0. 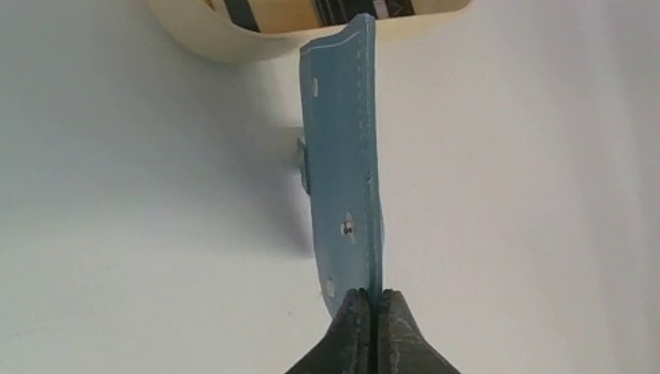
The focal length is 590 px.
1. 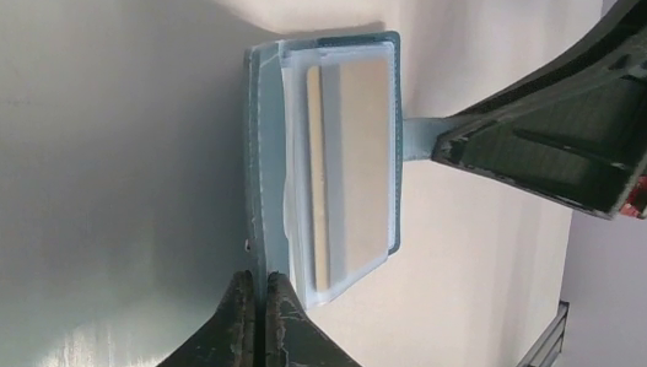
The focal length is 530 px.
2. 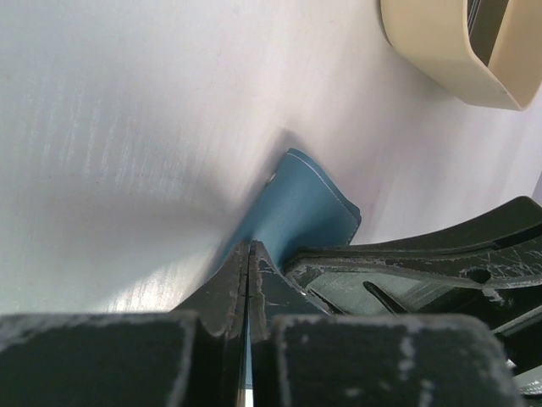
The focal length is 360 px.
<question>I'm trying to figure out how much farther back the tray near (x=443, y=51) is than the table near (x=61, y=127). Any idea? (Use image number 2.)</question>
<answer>8.0cm</answer>
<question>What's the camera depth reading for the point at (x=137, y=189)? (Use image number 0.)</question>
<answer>25.7cm</answer>
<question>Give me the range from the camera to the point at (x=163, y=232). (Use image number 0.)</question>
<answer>26.1cm</answer>
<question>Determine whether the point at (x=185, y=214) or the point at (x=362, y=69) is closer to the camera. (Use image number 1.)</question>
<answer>the point at (x=185, y=214)</answer>
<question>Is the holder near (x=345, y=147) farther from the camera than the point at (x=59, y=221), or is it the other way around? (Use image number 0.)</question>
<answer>the point at (x=59, y=221)</answer>
